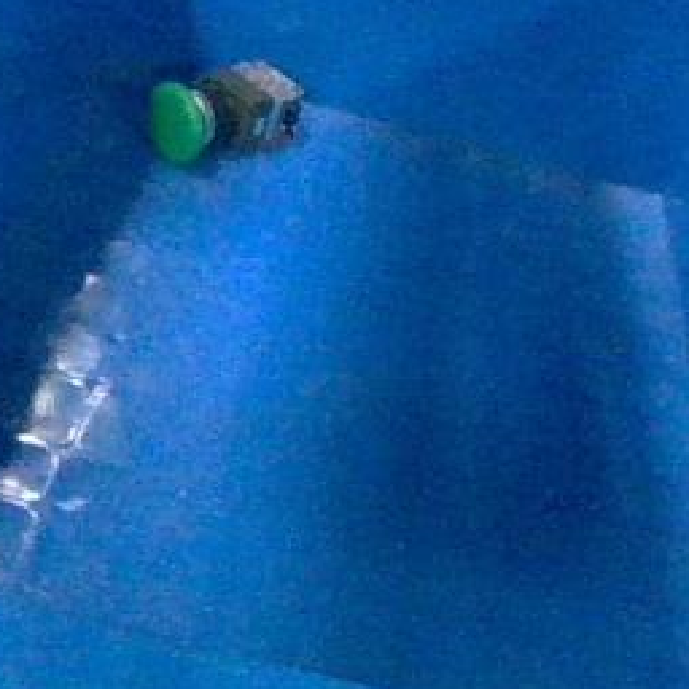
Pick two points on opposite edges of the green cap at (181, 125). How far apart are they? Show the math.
Real size ≈ 3.7 cm
Edges: (181, 84), (181, 162)
Size in the image = 162 − 84 = 78 px
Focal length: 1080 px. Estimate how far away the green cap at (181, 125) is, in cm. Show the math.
Depth = focal length × real size ÷ size in the image = 1080 × 3.7 ÷ 78 = 51.2 cm
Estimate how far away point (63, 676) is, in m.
0.14
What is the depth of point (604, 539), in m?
0.41
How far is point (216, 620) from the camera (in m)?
0.36
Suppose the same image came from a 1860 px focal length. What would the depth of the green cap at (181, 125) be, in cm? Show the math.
Depth = focal length × real size ÷ size in the image = 1860 × 3.7 ÷ 78 = 88.2 cm
